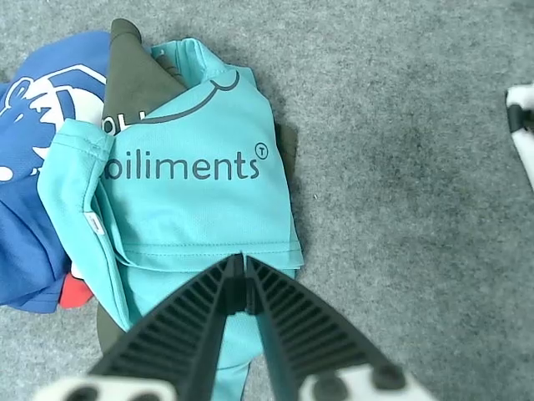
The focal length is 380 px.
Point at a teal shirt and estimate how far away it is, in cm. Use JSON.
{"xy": [148, 204], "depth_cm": 24.0}
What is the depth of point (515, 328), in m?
0.27
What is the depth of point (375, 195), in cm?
28.7
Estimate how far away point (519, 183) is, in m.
0.28
